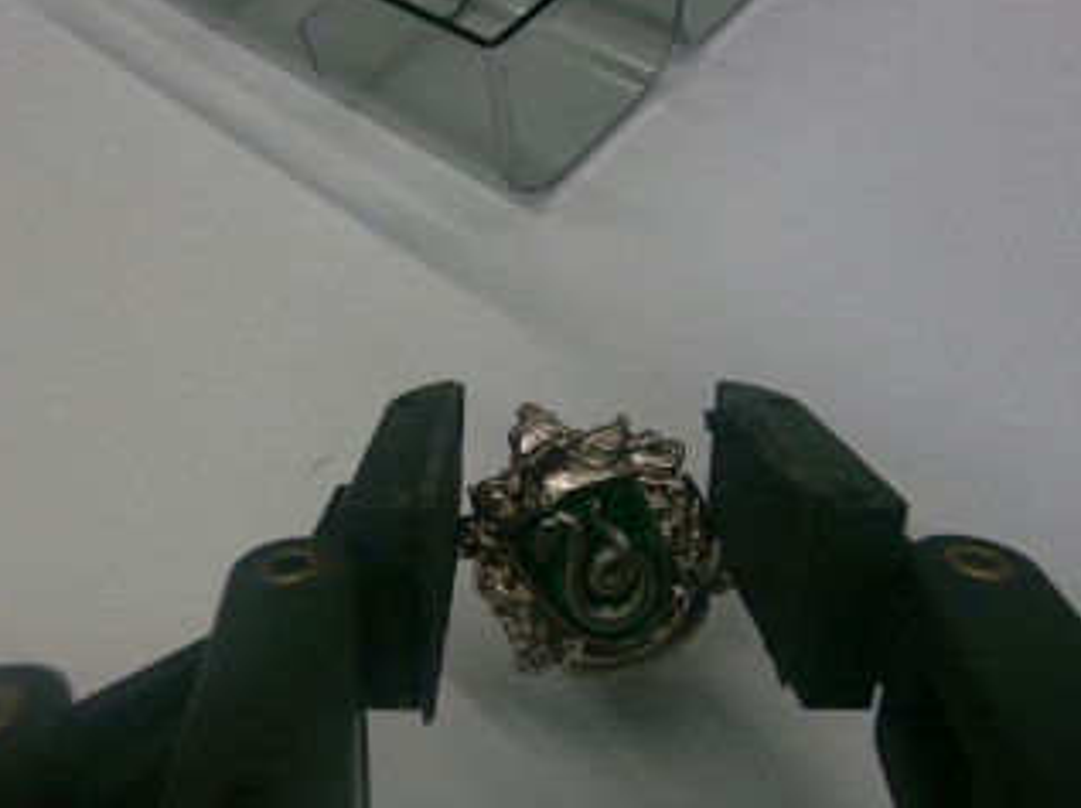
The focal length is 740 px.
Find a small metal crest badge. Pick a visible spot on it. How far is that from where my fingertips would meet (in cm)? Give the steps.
Where the fingertips would meet: at (578, 455), depth ≈ 11.2 cm
Small metal crest badge: at (588, 543), depth ≈ 8.7 cm
Ahead = object depth − fingertip depth = 8.7 − 11.2 = -2.5 cm
Right of the fingertips ≈ -0.1 cm
Down from the fingertips ≈ 0.9 cm
Distance = √(ahead² + right² + down²) = √((-2.5)² + (-0.1)² + 0.9²) = 2.7 cm
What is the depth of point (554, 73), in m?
0.14
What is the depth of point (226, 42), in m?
0.21
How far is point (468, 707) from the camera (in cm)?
11.9
